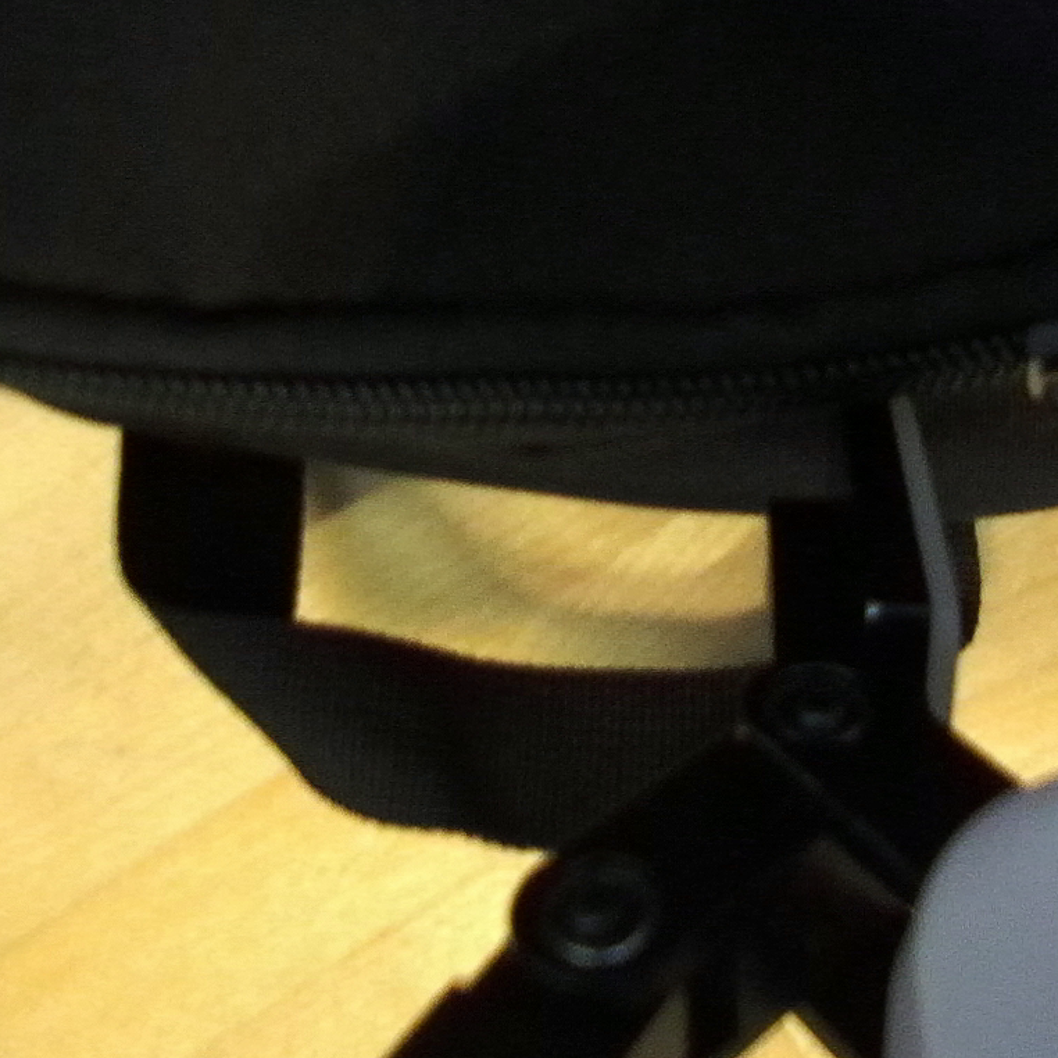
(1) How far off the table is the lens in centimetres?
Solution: 21.6 centimetres
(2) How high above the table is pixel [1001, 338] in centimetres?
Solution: 8.7 centimetres
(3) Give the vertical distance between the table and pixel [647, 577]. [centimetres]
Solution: 0.0 centimetres
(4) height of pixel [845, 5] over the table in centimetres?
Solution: 8.9 centimetres
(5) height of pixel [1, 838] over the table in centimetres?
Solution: 0.0 centimetres
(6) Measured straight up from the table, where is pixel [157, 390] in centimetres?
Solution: 8.9 centimetres
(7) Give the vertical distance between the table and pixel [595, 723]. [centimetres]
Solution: 2.4 centimetres
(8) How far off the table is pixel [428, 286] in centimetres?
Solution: 8.8 centimetres
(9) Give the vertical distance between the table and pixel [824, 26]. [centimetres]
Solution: 8.8 centimetres
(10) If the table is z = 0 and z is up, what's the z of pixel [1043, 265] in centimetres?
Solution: 8.8 centimetres
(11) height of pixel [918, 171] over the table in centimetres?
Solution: 8.8 centimetres
